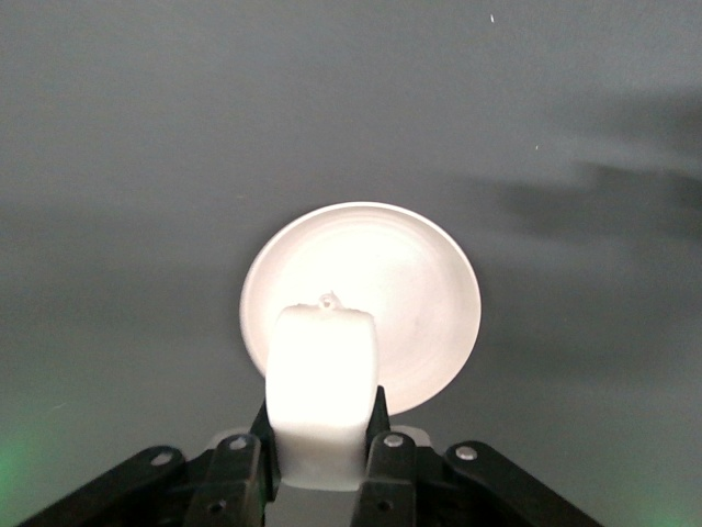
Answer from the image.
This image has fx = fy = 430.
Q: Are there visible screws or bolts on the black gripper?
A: Yes, metal fasteners are visible on the black gripper.
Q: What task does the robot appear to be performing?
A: Moving a held white object at a plate
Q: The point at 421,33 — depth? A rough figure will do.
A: I'd estimate 31 cm.
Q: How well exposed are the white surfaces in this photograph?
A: Overexposed, with washed-out detail
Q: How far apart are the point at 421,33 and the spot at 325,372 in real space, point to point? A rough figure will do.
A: 28 cm
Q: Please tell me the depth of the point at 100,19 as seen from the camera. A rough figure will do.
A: About 31 cm from the camera.
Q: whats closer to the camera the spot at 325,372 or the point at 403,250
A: The spot at 325,372 is closer.
